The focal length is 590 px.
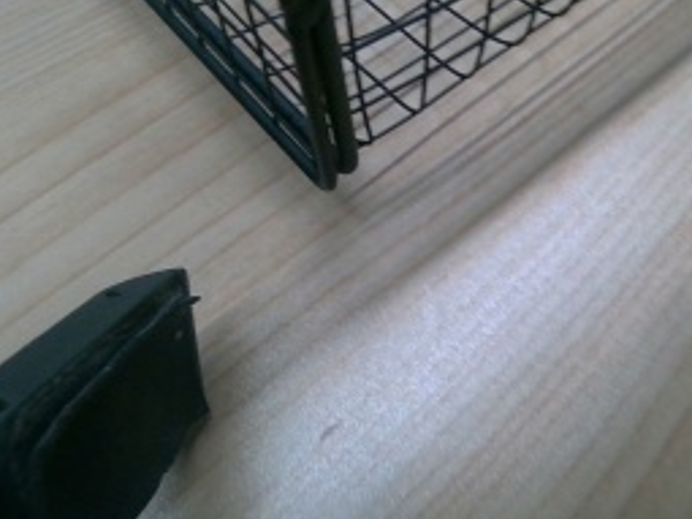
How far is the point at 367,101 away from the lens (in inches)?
4.90

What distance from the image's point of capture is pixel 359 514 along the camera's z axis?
9.3 centimetres

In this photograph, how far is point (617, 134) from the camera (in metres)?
0.11

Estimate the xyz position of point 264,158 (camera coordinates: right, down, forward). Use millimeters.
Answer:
(-16, -20, 123)

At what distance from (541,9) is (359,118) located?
0.163 feet

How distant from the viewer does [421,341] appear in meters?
0.10

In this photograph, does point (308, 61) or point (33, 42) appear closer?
point (308, 61)

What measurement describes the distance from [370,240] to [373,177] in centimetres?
1.4

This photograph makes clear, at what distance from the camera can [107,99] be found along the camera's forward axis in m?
0.14

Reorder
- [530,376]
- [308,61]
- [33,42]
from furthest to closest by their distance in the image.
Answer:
1. [33,42]
2. [530,376]
3. [308,61]

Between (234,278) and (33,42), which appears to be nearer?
(234,278)

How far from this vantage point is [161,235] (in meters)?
0.12

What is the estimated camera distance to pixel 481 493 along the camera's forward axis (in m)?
0.09

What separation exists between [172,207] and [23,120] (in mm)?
42

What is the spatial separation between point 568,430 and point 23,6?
6.07 inches

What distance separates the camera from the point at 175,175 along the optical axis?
12.4 cm

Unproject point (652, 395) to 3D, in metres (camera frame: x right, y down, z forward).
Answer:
(0.051, 0.023, 0.093)

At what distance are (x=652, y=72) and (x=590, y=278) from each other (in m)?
0.05

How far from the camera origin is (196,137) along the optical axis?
5.01 inches

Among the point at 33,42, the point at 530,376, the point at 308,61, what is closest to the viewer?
the point at 308,61

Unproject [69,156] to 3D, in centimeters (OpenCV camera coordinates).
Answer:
(-5.6, -2.1, 12.9)

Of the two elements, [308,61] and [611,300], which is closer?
[308,61]
